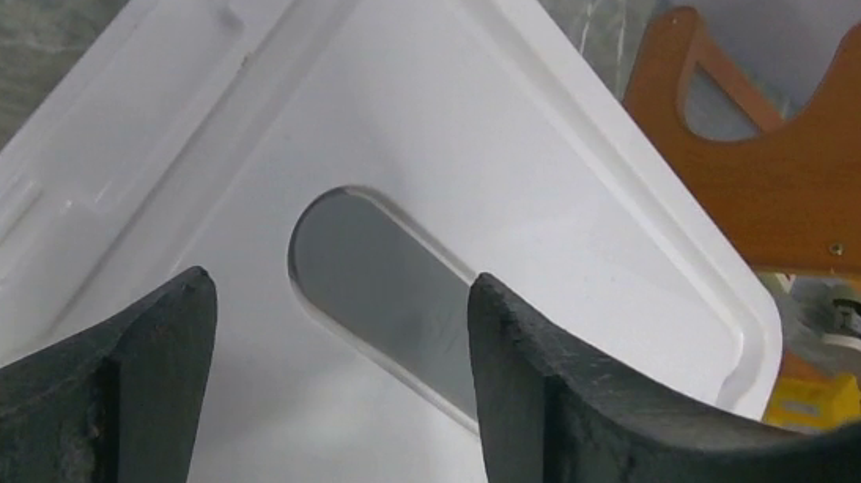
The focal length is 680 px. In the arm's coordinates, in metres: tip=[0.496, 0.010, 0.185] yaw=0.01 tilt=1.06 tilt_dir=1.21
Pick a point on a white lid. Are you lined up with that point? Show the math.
White lid: pixel (334, 51)
Where the gripper would land if lowered straight down: (297, 279)
Gap right in the picture ~ 0.009 m
Gap up in the picture ~ 0.058 m
Picture right, in the arm's axes = (cos(yaw), sin(yaw)) = (cos(0.01), sin(0.01)) = (1.000, 0.010)
Picture up, in the arm's axes = (-sin(yaw), cos(yaw)) = (-0.010, 1.000)
Move = gap right * picture right + gap up * picture up = 0.009 * (1.000, 0.010) + 0.058 * (-0.010, 1.000) = (0.008, 0.058) m
Goal = tip + move = (0.496, 0.010) + (0.008, 0.058) = (0.504, 0.068) m
Distance to move = sqrt(0.008**2 + 0.058**2) = 0.059 m
Lined up (within 0.02 m)? 0.059 >= 0.02, so no
